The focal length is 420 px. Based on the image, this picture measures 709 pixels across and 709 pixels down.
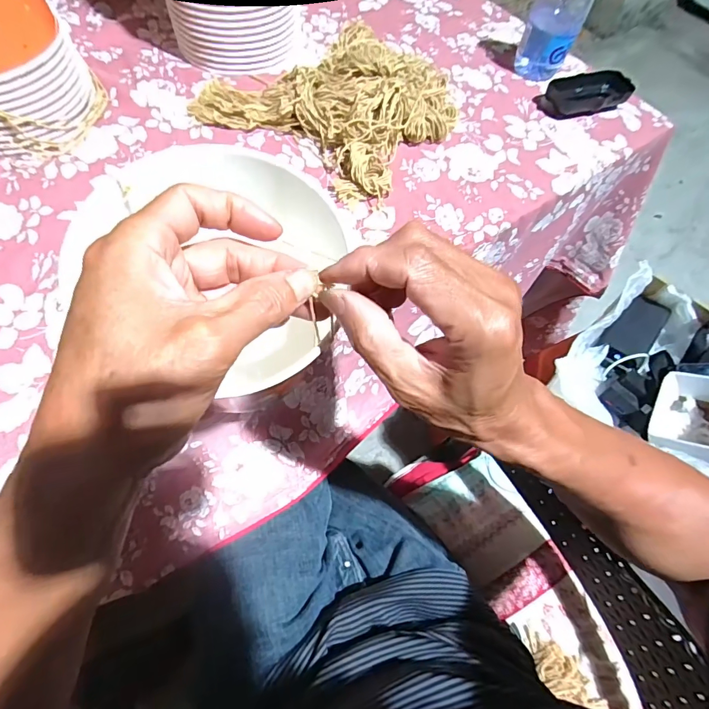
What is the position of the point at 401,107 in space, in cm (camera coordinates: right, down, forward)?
(5.3, -28.0, 47.6)

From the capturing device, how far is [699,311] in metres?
0.68

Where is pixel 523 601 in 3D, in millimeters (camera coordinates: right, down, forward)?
(210, 308, 524)

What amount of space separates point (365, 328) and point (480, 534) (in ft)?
1.52

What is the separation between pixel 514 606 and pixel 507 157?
21.83 inches

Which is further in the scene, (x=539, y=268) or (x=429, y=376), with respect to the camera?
(x=539, y=268)

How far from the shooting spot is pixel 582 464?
250mm

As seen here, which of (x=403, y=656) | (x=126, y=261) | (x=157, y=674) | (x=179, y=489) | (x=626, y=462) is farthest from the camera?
(x=157, y=674)

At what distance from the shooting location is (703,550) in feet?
0.88

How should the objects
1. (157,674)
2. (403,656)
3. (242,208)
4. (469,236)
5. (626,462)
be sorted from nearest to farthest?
(242,208) → (626,462) → (403,656) → (469,236) → (157,674)

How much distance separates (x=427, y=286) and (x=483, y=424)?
0.08 m

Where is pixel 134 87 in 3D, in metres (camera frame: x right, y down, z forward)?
(-0.274, -0.332, 0.524)

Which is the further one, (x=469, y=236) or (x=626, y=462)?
(x=469, y=236)

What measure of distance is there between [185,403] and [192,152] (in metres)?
0.20

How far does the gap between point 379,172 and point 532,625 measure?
56.6 cm

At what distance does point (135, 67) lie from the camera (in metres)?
0.54

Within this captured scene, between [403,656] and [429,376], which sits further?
[403,656]

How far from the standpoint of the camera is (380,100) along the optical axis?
472 mm

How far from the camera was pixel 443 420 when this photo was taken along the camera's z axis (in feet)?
0.73

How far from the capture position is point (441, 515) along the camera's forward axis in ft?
1.95

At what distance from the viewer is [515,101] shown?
0.56m

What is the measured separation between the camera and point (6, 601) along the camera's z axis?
0.16 metres

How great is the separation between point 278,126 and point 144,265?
40.9 centimetres
